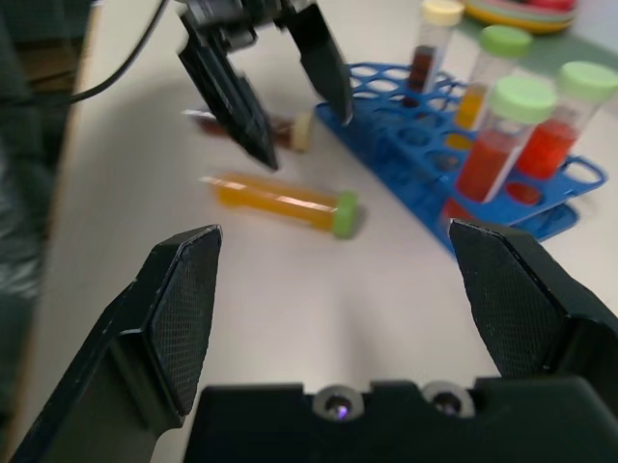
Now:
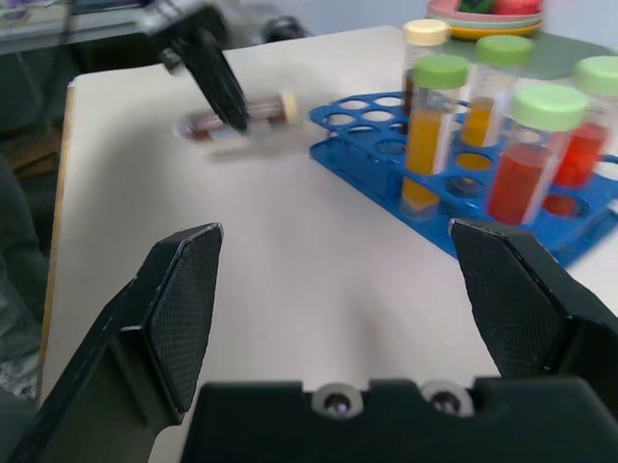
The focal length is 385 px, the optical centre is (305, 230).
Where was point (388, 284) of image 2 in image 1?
[360, 237]
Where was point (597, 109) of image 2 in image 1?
[569, 110]
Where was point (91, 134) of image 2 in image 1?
[109, 57]
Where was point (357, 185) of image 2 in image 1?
[352, 148]
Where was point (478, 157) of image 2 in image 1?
[464, 139]
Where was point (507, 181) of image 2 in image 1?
[477, 162]
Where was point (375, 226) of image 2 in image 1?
[360, 187]
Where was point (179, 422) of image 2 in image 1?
on the gripper
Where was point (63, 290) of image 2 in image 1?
[70, 196]
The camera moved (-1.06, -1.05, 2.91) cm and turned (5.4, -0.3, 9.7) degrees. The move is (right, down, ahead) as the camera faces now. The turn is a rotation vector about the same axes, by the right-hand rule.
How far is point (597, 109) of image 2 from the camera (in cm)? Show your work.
Same point in image 1: (569, 110)
Lens distortion: small
Without the rotation = (569, 110) rotated by (-5.4, 0.3, -9.7) degrees = (544, 107)
Disparity in x = 544 - 597 = -53 px
Pixels from centre = 544 - 305 = 239 px
Depth = (focal length * move right - pixels from centre * move ahead) / disparity = (385 * (-1.06) - 239 * 2.91) / (-53) = (-408.1 - 695.49) / (-53) = -1103.59 / (-53) = 20.8 cm
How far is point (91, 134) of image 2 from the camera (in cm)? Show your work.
Same point in image 1: (109, 57)
Lens distortion: small
Without the rotation = (109, 57) rotated by (-5.4, 0.3, -9.7) degrees = (95, 133)
Disparity in x = 95 - 91 = 4 px, too small to triangulate
Estimated depth: about 44.7 cm
